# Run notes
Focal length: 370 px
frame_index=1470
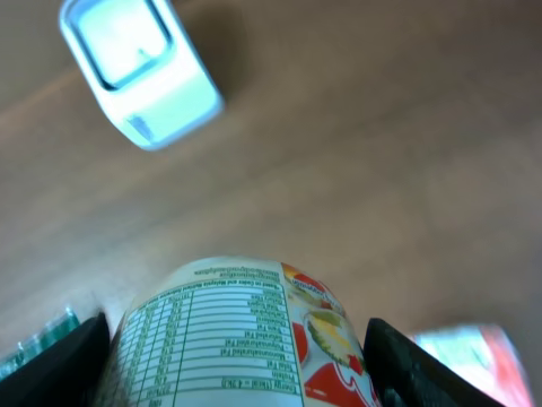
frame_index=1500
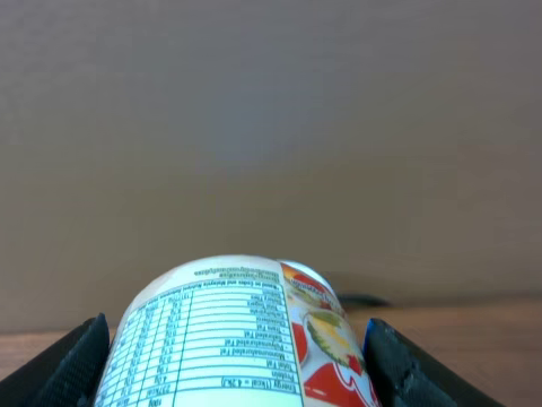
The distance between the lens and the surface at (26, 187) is 21.5 cm.
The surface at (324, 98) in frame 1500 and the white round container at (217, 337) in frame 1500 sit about 14.8 cm from each other.
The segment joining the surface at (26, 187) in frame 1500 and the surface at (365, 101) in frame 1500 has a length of 20.6 cm.
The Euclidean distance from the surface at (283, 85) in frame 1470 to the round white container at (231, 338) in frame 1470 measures 29.6 cm.
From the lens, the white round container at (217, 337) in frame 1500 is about 6.7 cm away.
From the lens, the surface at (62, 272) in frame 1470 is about 33.6 cm away.
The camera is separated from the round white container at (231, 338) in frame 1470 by 6.8 cm.
